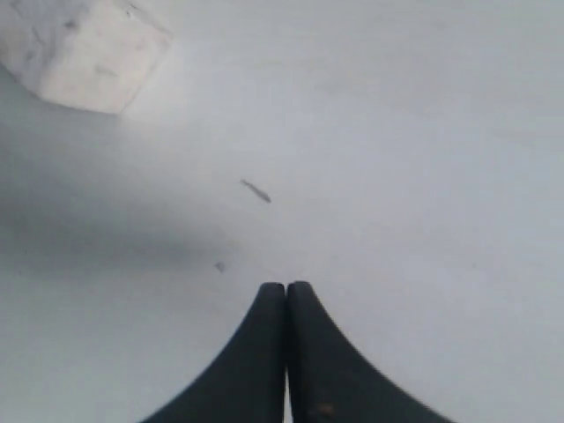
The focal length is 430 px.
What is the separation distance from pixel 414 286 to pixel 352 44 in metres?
0.082

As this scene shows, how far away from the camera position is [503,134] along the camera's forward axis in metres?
0.131

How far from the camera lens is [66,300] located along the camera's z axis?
19.0cm

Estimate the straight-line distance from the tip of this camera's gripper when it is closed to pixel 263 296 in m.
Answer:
0.017

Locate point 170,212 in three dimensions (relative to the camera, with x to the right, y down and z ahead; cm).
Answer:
(-4.3, 0.7, 17.1)

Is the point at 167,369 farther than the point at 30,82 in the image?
Yes

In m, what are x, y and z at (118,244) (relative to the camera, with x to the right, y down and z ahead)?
(-0.067, 0.021, 0.180)

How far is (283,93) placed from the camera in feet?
0.504

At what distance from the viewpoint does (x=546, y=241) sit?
0.128 m

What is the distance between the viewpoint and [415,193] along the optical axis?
14.0 centimetres

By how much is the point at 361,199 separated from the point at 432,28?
5.8 centimetres

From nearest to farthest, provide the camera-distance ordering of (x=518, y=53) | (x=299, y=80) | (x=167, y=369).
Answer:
(x=518, y=53) → (x=299, y=80) → (x=167, y=369)

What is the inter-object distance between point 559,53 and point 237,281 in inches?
4.95

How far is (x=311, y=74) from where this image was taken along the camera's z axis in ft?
0.491

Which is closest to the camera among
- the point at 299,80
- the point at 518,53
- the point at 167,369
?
the point at 518,53

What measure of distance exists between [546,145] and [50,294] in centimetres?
19.9

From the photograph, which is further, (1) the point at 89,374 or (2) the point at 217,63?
(1) the point at 89,374

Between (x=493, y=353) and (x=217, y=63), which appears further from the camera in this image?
(x=217, y=63)

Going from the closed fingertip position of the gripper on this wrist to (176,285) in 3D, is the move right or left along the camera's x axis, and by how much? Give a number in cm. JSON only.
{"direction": "left", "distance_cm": 4.3}

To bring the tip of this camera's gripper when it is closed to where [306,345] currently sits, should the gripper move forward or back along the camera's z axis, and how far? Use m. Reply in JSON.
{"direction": "back", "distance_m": 0.036}

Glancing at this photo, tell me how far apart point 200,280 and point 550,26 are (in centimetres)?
14.2

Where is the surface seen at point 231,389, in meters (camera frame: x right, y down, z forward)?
(-0.008, 0.031, 0.069)

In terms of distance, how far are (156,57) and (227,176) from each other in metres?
0.055

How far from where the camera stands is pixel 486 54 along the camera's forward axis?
0.131 metres

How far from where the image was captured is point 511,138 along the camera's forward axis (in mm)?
130

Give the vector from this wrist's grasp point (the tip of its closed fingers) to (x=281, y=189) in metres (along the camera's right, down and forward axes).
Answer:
(-0.001, -0.035, 0.035)

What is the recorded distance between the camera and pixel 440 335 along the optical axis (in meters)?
0.139
